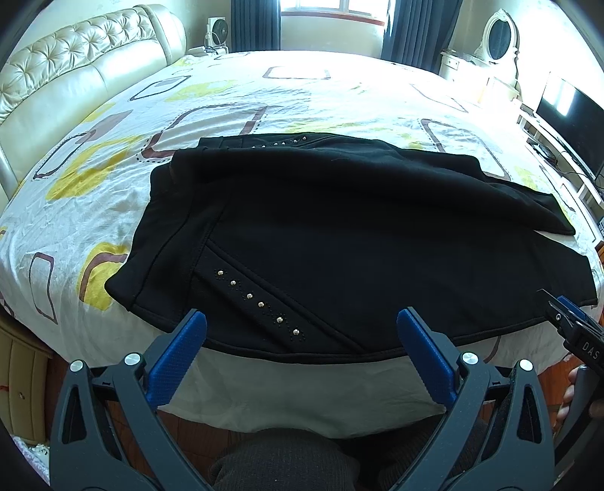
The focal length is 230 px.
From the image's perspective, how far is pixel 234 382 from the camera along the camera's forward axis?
17.4 cm

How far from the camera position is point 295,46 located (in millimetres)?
2133

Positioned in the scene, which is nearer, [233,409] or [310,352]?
[310,352]

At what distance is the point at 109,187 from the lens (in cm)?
27.3

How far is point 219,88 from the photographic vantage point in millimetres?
538

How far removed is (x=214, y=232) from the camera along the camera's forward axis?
20.7cm

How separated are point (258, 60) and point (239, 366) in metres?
1.21

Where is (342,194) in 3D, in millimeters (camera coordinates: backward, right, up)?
(-245, 44, 54)

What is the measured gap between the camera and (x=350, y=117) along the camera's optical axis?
410 mm

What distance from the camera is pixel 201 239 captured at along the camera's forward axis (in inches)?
7.92

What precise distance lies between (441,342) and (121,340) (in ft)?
0.83

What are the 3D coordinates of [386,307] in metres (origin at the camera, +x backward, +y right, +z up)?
(-0.177, 0.069, -0.051)

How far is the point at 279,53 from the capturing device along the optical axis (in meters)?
1.02

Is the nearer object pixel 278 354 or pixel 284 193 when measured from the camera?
pixel 278 354

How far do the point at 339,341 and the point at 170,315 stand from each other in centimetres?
13.4

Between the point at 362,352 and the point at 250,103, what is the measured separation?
51.5 centimetres

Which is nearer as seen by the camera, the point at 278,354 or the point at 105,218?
the point at 278,354

